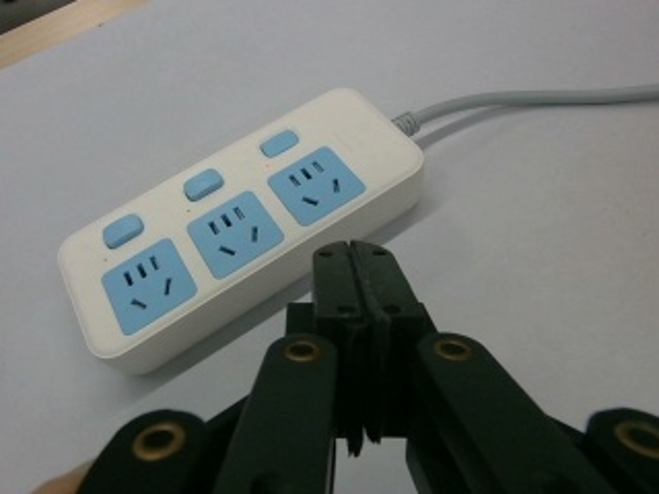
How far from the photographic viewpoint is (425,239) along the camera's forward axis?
8.59 inches

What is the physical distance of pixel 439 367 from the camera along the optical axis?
0.069 meters

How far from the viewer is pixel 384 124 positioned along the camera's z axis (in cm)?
21.8

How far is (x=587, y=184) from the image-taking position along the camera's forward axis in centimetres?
22.5

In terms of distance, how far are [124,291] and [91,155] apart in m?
0.130

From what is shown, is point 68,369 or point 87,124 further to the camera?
point 87,124

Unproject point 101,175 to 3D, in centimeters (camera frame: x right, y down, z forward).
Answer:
(-13.5, -4.2, 26.0)

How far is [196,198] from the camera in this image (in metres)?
0.203

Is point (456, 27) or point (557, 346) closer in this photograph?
point (557, 346)

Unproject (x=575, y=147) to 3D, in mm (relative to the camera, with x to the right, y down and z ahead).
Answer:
(128, -52, 237)

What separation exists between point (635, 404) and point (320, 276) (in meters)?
0.149

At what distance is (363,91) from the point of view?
27.5 centimetres

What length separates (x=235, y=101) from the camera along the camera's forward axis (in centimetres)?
28.2

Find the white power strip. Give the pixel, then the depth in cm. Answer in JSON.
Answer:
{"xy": [237, 219], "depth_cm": 19.6}

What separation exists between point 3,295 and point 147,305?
0.105m

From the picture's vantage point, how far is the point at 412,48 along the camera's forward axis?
29.2 centimetres

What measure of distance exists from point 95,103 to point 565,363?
1.024 feet
